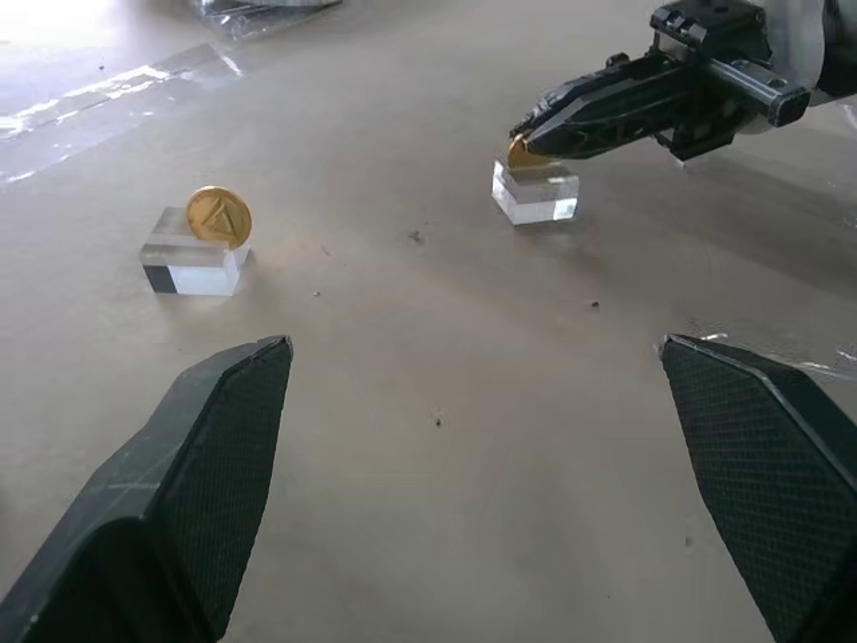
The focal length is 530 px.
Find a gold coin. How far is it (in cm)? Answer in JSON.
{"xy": [218, 213], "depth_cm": 19.1}
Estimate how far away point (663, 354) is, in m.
0.104
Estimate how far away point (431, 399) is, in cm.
15.4
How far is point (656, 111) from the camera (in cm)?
20.8
